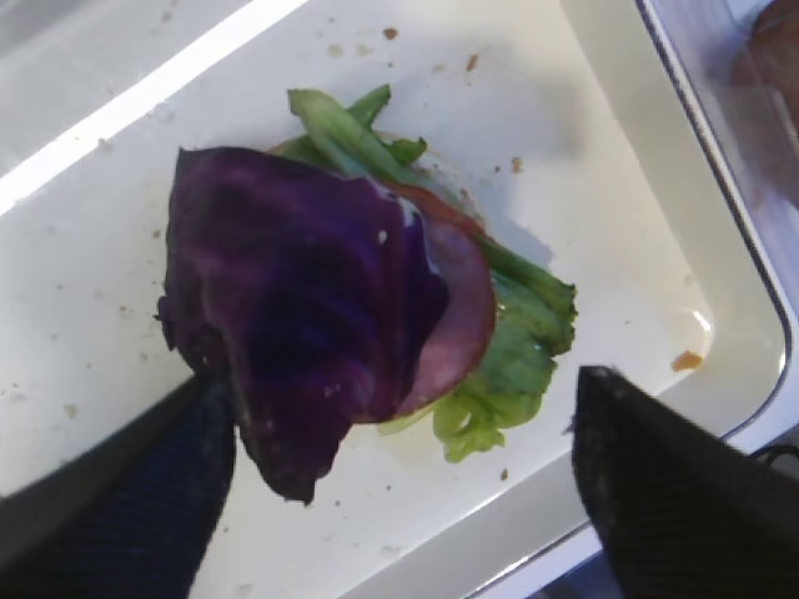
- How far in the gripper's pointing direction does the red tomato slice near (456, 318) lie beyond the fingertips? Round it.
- 0.03 m
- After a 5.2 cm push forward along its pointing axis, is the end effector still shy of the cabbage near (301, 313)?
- no
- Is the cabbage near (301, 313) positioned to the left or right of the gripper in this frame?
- left
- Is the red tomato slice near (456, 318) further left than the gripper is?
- no
